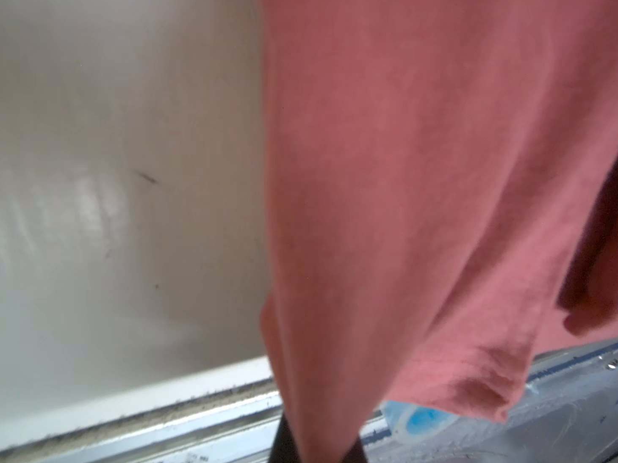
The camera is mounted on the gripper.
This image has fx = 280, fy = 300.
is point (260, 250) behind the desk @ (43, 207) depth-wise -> yes
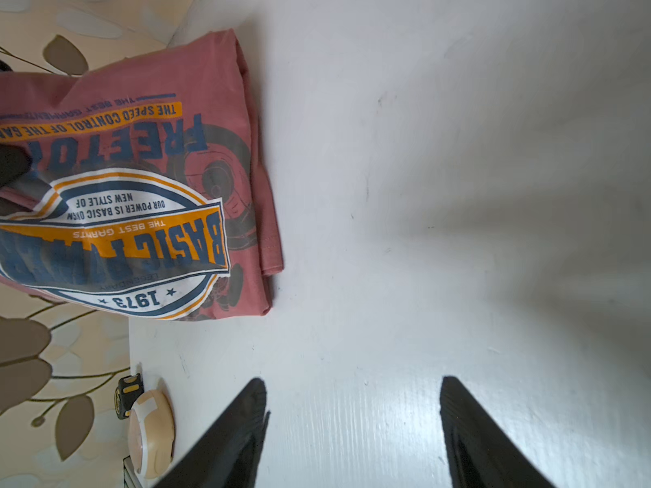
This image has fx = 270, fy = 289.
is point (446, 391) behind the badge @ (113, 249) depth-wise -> no
